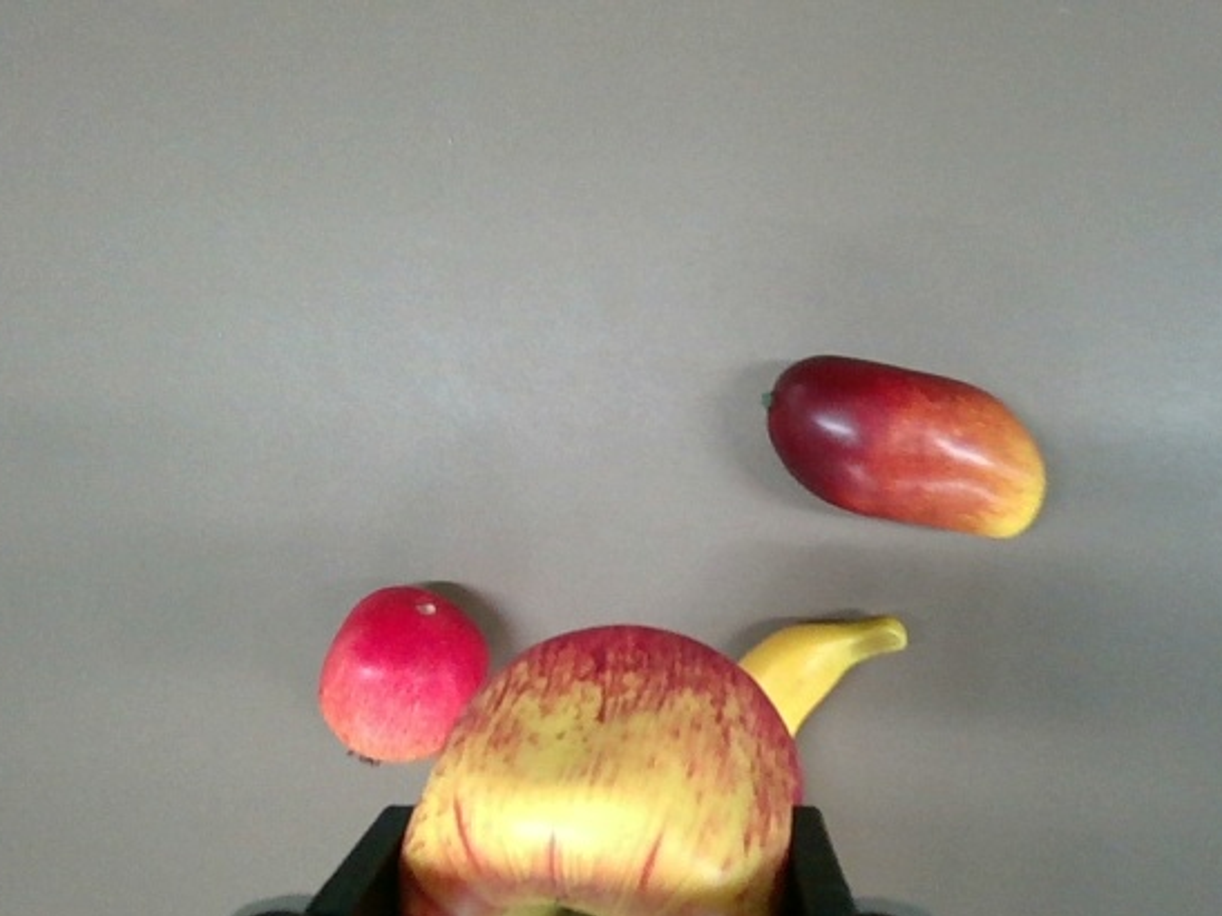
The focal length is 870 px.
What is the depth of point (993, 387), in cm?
39.0
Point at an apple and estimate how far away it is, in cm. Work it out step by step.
Location: (597, 838)
Endpoints: (403, 848), (787, 848)
Size in pixels = 787 − 403 = 384 px
True size ≈ 5.9 cm
Distance = focal length × true size / size in pixels = 870 × 5.9 / 384 = 13.4 cm
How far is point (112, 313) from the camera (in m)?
0.430
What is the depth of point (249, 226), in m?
0.416
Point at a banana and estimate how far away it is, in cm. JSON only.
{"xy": [803, 660], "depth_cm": 38.8}
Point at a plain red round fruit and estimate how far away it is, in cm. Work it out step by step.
Location: (405, 664)
Endpoints: (350, 749), (447, 598)
Size in pixels = √((447 − 350)² + (749 − 598)²) = 179 px
True size ≈ 7.8 cm
Distance = focal length × true size / size in pixels = 870 × 7.8 / 179 = 37.9 cm
